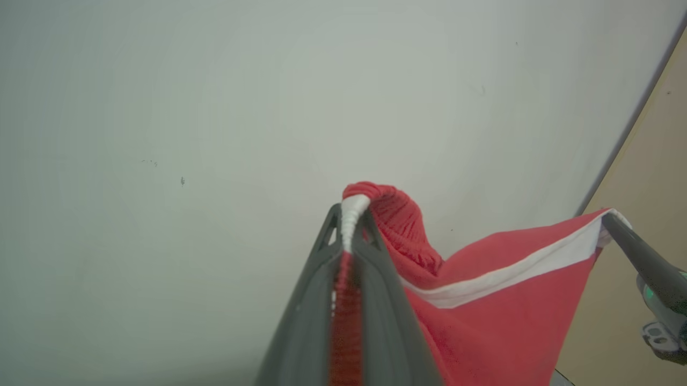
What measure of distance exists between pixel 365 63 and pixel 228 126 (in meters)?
0.21

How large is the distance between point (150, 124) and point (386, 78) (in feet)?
1.04

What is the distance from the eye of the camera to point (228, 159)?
12.83 inches

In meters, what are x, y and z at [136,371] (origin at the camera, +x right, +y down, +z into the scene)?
(-0.302, 0.243, 0.356)

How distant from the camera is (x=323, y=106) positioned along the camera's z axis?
363mm

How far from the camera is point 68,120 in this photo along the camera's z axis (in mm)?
235

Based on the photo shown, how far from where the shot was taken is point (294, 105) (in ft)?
1.12

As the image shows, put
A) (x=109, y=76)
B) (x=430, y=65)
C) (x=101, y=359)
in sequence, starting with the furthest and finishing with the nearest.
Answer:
1. (x=430, y=65)
2. (x=101, y=359)
3. (x=109, y=76)

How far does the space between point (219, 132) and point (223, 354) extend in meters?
0.36

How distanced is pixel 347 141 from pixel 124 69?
0.28 m

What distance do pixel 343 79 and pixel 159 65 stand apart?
217 mm

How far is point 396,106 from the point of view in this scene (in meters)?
0.43

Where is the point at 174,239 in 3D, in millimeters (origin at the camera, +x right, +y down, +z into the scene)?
(-217, 46, 325)

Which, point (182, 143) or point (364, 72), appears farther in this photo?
point (364, 72)

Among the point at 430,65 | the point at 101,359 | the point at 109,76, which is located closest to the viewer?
the point at 109,76

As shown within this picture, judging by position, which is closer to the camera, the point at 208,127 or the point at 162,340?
the point at 208,127

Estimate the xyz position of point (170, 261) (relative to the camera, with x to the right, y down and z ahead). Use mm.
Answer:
(-227, 76, 331)

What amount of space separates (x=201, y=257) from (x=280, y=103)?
0.768ft

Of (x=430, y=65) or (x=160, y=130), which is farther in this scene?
(x=430, y=65)

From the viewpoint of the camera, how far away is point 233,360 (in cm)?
44.4

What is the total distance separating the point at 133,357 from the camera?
348 millimetres

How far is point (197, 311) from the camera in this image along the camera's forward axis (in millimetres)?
375

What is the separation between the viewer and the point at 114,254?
0.29 meters
